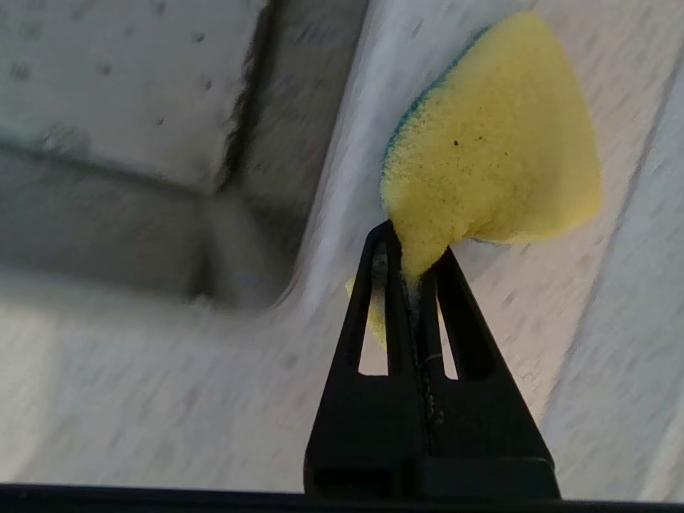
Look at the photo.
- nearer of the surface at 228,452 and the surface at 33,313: The surface at 33,313.
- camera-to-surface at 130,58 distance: 308mm.
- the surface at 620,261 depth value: 159mm.
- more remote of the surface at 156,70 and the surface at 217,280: The surface at 156,70.
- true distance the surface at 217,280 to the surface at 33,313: 58mm.
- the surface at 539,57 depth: 132mm.
